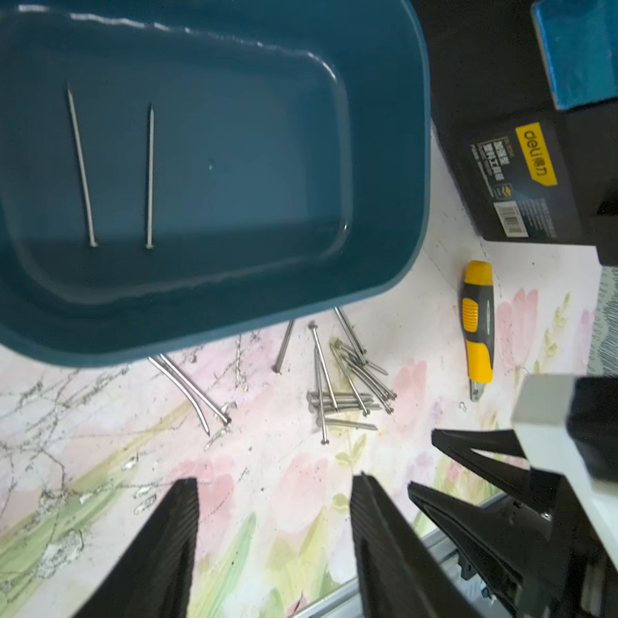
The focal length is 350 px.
what sideways move puts the gripper in line with the yellow-and-black utility knife near (477, 320) in millimetres? Just the number. Use signs: + is left. -209
Question for the scene: gripper goes 500mm ahead in its facing direction — is the yellow-and-black utility knife near (477, 320) still beyond it? Write 1 for yes and 0 for no. 0
